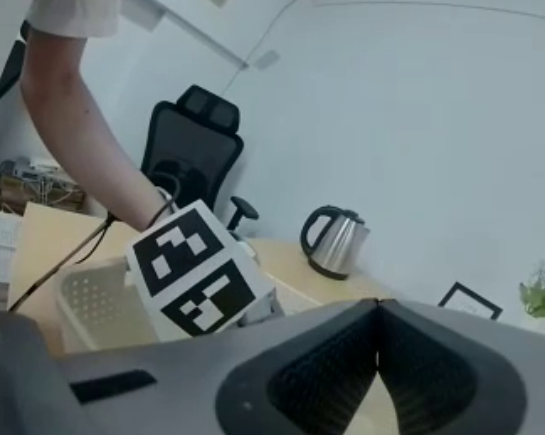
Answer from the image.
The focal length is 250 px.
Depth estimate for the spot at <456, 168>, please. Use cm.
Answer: It's 76.0 centimeters away.
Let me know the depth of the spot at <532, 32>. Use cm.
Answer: Estimated at 49.6 centimeters.
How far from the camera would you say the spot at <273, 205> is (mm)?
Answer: 1453 millimeters, roughly.
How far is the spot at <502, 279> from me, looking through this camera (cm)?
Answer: Maybe 61.9 centimeters.
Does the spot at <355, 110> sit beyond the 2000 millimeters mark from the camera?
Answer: no
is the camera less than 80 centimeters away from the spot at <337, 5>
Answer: no
